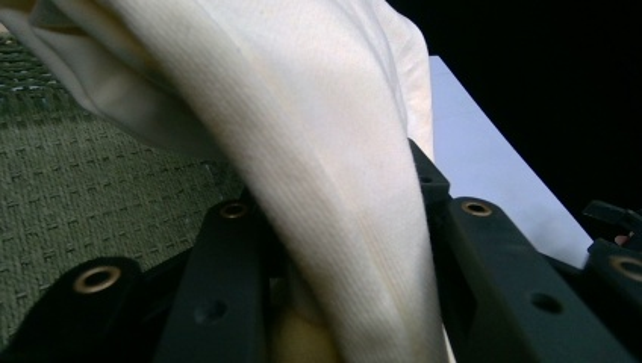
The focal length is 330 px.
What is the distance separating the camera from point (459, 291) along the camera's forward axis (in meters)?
0.072

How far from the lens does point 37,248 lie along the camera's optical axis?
24.2 cm

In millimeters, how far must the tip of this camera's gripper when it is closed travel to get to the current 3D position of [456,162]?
464

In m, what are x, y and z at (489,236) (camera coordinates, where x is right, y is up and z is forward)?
(0.036, -0.012, 0.070)

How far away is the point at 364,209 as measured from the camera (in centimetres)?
7.0

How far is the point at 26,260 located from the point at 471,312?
0.299 m

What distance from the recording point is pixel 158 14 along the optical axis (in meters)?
0.063

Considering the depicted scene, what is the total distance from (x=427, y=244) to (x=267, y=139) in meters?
0.044

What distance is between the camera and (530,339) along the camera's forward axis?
0.046 m

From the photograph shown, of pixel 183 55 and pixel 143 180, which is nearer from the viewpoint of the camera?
pixel 183 55

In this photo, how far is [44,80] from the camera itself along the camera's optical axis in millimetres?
298

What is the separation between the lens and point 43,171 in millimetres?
271

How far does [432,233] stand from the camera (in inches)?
3.34

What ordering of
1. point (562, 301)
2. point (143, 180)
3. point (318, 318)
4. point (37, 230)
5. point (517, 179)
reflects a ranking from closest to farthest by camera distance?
point (562, 301) → point (318, 318) → point (37, 230) → point (143, 180) → point (517, 179)

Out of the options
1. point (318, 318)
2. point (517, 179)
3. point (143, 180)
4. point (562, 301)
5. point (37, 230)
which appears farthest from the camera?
point (517, 179)

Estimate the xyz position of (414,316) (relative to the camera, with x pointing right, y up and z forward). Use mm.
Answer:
(20, -29, 70)

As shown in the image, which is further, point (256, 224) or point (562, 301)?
point (256, 224)

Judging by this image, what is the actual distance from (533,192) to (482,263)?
23.59 inches

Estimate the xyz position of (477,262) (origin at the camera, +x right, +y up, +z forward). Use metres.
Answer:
(0.030, -0.016, 0.063)

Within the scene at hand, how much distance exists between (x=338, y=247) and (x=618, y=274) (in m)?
0.053

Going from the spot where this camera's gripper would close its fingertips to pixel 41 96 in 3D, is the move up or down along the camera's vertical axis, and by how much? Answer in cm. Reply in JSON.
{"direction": "up", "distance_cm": 7.5}

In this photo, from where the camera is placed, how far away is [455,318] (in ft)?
0.238

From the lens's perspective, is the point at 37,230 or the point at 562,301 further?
the point at 37,230

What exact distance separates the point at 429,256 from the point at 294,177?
0.037m

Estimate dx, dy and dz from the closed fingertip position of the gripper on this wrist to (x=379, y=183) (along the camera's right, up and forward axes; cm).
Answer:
(0.8, -0.5, -3.4)

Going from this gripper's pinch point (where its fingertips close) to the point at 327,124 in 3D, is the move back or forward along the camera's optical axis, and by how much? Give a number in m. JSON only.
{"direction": "back", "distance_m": 0.036}
